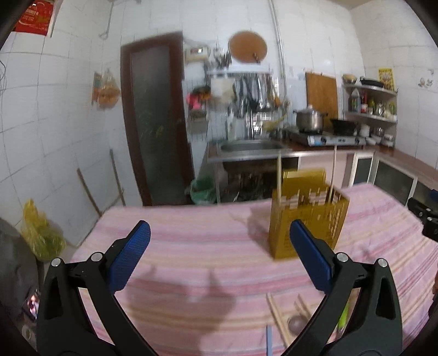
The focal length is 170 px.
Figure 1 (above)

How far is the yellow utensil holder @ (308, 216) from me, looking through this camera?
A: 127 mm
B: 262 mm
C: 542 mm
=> B
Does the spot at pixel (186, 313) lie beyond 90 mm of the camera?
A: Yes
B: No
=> A
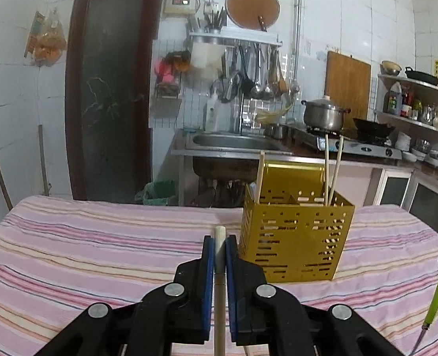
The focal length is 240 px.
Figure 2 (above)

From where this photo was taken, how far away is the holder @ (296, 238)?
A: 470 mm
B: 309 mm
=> B
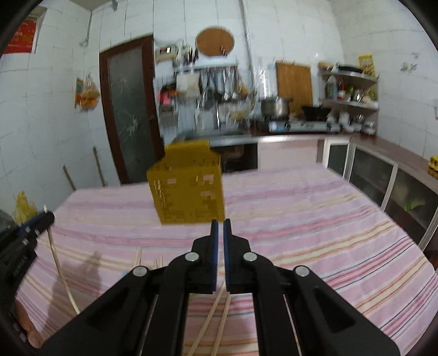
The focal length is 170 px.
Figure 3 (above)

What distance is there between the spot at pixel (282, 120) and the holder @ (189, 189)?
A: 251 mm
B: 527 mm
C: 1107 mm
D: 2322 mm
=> C
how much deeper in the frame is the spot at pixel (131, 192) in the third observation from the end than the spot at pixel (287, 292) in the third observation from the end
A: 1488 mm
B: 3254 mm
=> A
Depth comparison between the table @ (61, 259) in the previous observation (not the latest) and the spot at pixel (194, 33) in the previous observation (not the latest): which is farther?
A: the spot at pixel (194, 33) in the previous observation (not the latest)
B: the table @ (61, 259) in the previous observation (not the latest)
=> A
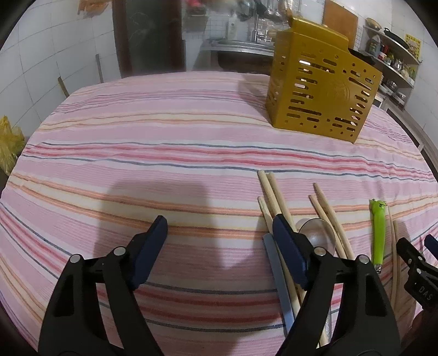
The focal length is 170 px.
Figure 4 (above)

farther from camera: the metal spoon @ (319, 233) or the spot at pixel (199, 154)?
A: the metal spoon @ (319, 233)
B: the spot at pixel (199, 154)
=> B
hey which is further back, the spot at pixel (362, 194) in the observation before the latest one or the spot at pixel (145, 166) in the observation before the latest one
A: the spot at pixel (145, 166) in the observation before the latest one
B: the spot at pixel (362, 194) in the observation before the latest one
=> A
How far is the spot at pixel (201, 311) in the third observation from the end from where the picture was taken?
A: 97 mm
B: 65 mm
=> B
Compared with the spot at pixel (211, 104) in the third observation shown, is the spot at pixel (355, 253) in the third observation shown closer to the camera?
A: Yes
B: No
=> A
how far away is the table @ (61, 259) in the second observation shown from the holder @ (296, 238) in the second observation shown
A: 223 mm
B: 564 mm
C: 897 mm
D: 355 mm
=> D
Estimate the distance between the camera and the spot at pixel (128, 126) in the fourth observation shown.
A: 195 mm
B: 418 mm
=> A
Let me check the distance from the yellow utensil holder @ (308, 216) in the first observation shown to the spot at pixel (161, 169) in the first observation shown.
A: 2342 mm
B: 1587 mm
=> B
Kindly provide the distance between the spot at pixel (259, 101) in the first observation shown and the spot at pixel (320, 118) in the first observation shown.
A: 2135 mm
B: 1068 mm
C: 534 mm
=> C
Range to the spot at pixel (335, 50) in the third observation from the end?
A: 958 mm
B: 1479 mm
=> B
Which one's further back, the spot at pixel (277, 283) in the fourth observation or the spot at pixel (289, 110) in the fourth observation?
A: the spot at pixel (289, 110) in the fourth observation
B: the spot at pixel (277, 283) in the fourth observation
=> A
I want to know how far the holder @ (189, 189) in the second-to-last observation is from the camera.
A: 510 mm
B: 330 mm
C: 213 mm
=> B
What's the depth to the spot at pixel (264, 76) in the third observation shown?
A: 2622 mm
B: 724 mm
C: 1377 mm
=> C
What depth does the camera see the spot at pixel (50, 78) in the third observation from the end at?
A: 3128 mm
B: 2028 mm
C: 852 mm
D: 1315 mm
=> D
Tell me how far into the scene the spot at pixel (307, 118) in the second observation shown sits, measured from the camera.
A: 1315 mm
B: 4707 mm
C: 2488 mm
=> A
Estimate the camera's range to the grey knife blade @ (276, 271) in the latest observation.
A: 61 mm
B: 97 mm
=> B
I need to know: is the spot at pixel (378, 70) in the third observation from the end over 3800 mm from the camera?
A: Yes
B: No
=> B
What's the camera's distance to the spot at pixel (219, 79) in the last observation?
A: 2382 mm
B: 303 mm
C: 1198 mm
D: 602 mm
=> B
